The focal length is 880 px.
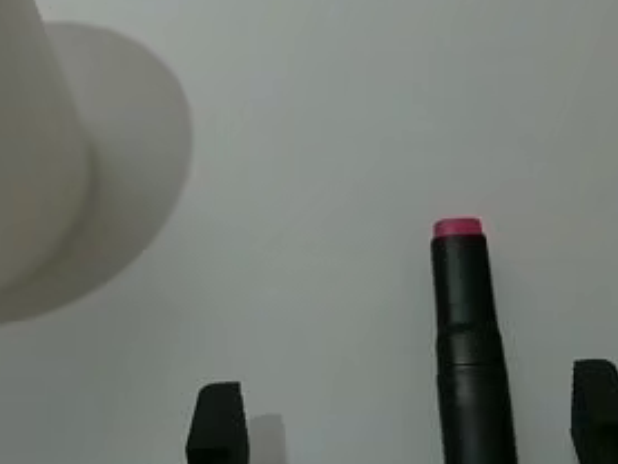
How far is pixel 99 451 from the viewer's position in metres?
0.218

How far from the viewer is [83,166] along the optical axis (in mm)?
236

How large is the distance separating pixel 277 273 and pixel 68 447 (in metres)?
0.064

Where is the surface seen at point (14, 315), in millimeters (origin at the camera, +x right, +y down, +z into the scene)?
(-74, 21, 233)

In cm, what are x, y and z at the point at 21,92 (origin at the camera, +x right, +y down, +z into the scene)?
(-5.9, -2.9, 18.4)

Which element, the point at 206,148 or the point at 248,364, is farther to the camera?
the point at 206,148

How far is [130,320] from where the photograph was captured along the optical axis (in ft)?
0.752

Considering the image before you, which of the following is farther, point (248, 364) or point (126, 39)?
point (126, 39)

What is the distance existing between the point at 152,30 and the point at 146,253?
0.071 metres

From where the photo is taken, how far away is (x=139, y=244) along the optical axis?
236 millimetres

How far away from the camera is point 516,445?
0.622 ft

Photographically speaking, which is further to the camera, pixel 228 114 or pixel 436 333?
pixel 228 114

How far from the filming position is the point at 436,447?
209mm

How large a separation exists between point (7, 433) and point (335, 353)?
81mm

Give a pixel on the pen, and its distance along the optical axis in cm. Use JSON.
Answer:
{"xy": [471, 378], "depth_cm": 19.2}

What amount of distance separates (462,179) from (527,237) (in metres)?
0.023

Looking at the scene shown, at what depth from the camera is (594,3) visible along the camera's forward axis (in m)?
0.249

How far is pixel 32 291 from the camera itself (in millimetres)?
235
